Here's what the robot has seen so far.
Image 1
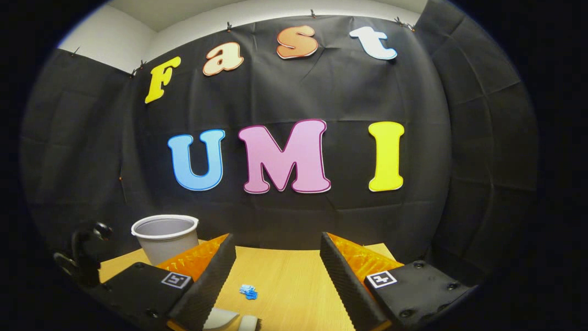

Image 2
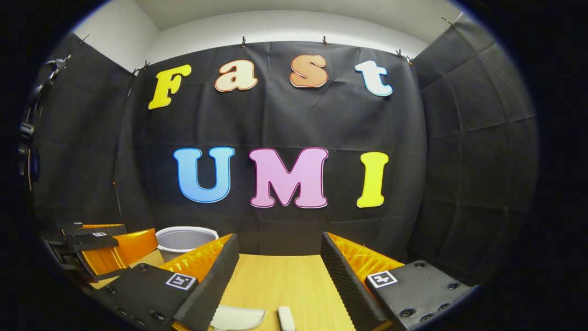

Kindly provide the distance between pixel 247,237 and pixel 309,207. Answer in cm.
32.6
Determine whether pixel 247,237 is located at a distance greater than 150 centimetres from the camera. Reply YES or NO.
NO.
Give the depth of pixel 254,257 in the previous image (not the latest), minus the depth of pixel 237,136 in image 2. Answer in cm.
-11.0
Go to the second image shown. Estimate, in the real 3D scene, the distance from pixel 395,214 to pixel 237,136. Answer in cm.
88.0
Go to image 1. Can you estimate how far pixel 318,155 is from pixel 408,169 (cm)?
36.8
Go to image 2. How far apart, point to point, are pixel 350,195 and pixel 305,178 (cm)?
22.7
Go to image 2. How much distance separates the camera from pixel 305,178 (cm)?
72.3
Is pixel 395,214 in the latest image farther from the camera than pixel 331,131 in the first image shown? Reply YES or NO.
YES.
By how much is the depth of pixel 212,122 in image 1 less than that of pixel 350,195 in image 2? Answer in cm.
10.8
